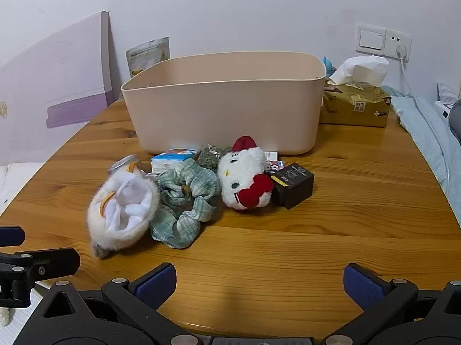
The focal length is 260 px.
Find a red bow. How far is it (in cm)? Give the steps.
Position in the image: (251, 195)
Edge pixels: (241, 203), (269, 177)
Apparent size = √((269 - 241)² + (203 - 177)²) = 38 px
Physical size ≈ 3.9 cm
Distance = focal length × physical size / apparent size = 260 × 3.9 / 38 = 26.7 cm
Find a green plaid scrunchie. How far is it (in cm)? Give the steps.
Position in the image: (188, 200)
Edge pixels: (165, 244), (198, 163)
Apparent size = √((198 - 165)² + (244 - 163)²) = 87 px
Physical size ≈ 8.7 cm
Distance = focal length × physical size / apparent size = 260 × 8.7 / 87 = 26.0 cm
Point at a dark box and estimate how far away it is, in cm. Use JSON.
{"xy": [294, 182], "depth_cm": 27.8}
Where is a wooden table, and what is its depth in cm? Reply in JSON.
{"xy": [336, 238], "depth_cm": 26.0}
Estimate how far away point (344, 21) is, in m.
0.577
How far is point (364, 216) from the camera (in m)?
0.282
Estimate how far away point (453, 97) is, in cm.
62.4
